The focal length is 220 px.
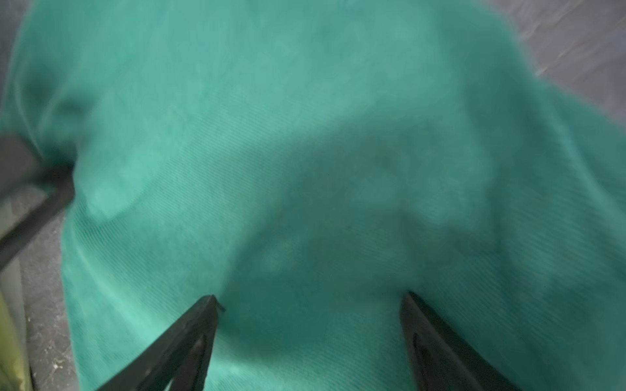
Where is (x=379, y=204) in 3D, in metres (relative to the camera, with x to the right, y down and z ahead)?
(0.033, 0.007, 0.100)

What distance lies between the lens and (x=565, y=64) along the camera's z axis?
3.70 inches

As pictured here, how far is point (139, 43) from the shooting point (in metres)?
0.128

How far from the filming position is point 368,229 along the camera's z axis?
0.331 ft

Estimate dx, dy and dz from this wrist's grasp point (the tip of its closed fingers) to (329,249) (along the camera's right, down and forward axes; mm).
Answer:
(10, -24, 9)

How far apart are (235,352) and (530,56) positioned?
185 millimetres

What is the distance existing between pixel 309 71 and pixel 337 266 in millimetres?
87

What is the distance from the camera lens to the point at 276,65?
0.107m

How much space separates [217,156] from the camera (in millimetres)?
111

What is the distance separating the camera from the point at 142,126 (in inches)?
4.80

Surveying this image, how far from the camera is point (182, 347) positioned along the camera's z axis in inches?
2.87

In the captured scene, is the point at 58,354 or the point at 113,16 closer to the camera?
the point at 113,16

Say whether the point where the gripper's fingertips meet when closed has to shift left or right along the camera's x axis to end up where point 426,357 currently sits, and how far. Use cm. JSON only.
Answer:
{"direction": "right", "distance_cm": 4.3}

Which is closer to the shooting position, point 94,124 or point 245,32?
point 245,32

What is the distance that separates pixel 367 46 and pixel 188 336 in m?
0.131

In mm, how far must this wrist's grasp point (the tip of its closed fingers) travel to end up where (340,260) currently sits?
25

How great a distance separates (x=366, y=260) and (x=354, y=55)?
88 mm

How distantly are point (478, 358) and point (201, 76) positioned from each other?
154mm

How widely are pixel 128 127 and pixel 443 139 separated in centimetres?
16.4

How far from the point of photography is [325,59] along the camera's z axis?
103 mm

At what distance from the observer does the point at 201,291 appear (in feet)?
0.375

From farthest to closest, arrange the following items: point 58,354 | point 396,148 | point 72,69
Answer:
1. point 58,354
2. point 72,69
3. point 396,148

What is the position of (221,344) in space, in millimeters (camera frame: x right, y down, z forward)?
(-43, 71, 107)

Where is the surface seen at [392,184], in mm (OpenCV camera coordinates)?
(38, -2, 99)

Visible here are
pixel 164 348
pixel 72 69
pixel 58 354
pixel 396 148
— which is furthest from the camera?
pixel 58 354

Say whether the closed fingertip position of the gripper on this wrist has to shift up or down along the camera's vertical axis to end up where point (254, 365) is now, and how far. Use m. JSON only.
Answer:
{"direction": "down", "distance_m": 0.026}
